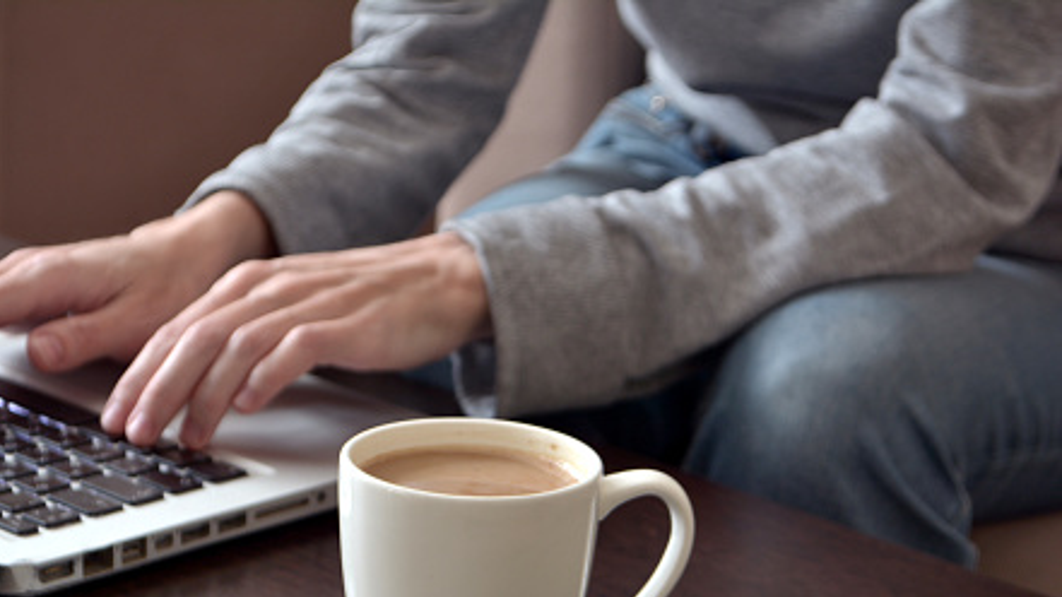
### The laptop key located at (124, 489) — how long is it? [metres] A rough figure will do.
0.03 m

### camera to the laptop keyboard distance pls
[metres] A rough figure will do.
0.83 m

### Work out how far the laptop key located at (124, 489) is from the camera's viewpoint. [metres] A rough figure will do.
0.81 m

### Checking: how far is the laptop key located at (124, 489) from the white ceramic mug located at (482, 583)? [metres] A rough figure will do.
0.20 m

